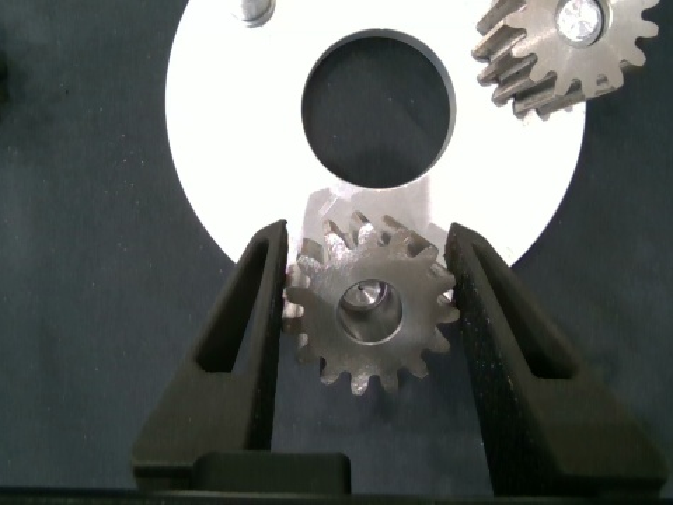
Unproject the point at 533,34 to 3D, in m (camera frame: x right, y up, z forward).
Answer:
(0.053, 0.059, 0.124)

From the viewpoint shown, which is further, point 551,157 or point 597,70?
point 551,157

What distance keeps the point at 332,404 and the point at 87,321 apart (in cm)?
9.3

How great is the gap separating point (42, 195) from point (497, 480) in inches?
6.30

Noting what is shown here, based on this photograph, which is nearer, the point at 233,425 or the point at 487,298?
the point at 233,425

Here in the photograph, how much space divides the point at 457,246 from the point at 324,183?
5.6 cm

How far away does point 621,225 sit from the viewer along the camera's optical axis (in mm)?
167

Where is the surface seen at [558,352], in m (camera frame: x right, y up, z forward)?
(0.041, -0.018, 0.084)

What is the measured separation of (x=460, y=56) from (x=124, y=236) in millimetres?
128

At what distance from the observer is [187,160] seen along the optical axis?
0.487 feet

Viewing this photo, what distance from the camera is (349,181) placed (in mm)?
157

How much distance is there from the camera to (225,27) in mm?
144

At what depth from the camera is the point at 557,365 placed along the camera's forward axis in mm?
83

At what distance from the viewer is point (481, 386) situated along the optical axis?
9.5cm

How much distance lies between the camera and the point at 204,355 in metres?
0.08

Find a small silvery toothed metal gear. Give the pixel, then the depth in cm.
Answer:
[369, 303], 11.8 cm

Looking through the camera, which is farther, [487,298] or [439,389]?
[439,389]

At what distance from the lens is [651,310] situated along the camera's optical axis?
17.2cm
